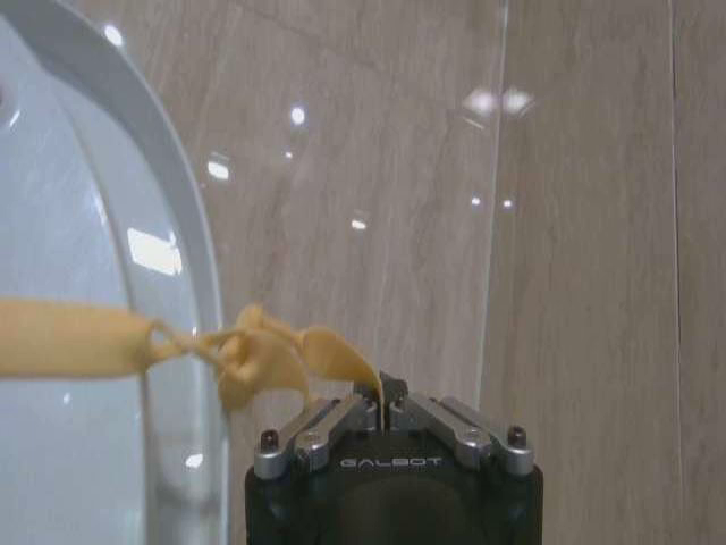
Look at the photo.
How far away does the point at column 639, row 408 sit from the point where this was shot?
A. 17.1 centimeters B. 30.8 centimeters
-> B
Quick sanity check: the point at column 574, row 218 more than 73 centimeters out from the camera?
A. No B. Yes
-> A
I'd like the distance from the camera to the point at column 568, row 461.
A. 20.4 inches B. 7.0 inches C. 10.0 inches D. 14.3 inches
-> D
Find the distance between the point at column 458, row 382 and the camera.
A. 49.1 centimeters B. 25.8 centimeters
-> A
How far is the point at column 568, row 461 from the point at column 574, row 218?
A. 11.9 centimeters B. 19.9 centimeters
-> B
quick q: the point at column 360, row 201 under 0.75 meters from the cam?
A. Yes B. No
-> A
